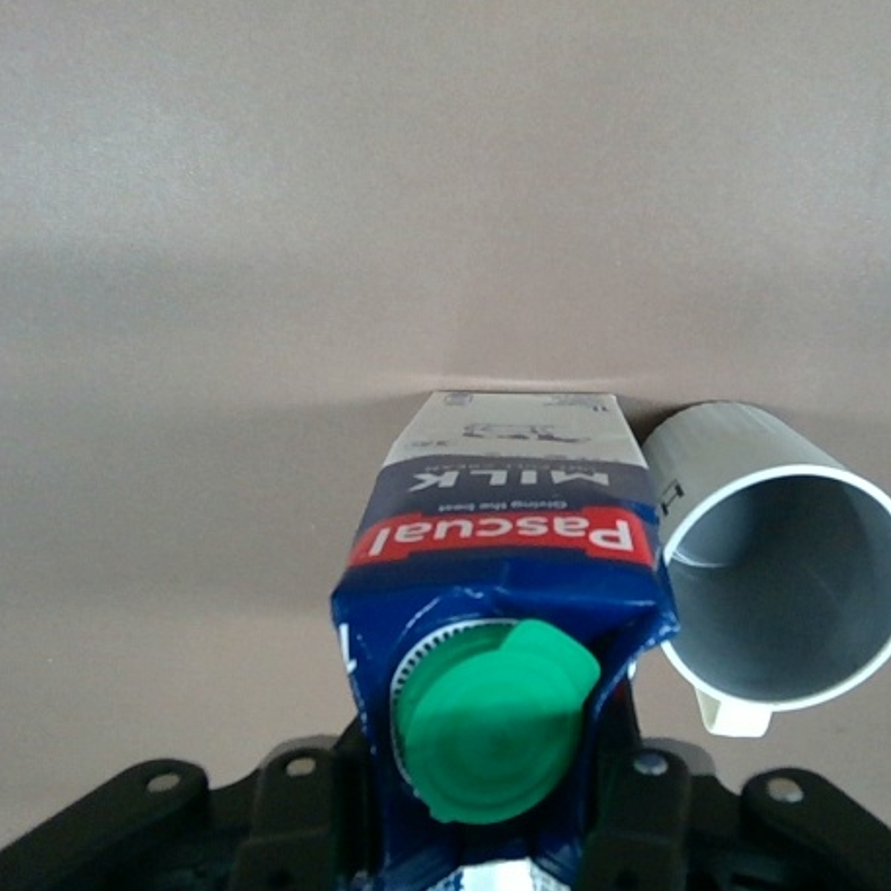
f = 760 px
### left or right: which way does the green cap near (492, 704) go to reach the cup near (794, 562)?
Right.

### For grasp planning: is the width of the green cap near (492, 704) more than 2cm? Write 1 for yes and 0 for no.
1

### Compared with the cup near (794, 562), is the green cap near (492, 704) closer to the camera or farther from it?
Closer.

